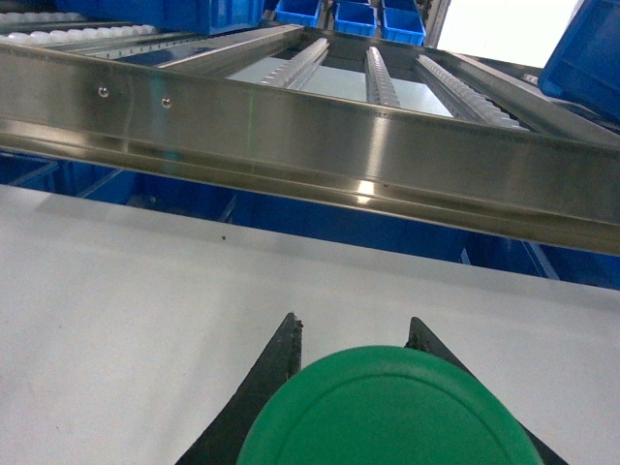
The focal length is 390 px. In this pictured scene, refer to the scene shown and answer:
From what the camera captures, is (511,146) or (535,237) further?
(535,237)

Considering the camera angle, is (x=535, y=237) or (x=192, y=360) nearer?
(x=192, y=360)

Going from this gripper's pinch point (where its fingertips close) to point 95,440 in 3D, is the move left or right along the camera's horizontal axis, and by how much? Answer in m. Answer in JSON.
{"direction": "left", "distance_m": 0.165}

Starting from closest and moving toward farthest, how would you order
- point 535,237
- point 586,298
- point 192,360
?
1. point 192,360
2. point 535,237
3. point 586,298

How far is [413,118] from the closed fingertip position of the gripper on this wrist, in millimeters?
260

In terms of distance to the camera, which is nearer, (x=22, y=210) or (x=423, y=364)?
(x=423, y=364)

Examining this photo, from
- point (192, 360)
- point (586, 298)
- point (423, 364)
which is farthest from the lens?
point (586, 298)

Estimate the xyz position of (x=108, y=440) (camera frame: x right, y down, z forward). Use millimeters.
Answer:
(-148, 140, 270)

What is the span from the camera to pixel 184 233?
1.433ft

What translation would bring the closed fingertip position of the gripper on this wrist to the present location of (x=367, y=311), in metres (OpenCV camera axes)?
(0.039, 0.047, 0.286)

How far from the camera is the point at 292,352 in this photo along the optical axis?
8.4 cm

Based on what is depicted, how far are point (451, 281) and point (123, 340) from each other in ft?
1.101

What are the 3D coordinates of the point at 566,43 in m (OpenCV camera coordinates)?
(0.325, -0.262, 0.510)

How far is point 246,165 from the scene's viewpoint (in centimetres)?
36.6

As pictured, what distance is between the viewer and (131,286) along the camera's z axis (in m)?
0.373

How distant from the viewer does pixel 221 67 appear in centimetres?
49.9

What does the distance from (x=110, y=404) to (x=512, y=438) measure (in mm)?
307

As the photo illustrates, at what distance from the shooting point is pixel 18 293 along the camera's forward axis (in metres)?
0.353

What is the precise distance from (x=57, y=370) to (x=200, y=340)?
0.109 meters

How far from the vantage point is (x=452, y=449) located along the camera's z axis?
0.070 m

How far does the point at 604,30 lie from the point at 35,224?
2.251ft

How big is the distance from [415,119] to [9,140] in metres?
0.389

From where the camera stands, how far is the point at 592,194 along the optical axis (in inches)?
13.49

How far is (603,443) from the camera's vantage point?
319 millimetres

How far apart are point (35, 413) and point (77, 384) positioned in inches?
1.16

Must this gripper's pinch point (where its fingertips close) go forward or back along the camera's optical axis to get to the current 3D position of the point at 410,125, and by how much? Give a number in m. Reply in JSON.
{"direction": "forward", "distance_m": 0.222}

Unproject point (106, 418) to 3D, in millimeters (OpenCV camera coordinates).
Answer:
(-155, 129, 281)
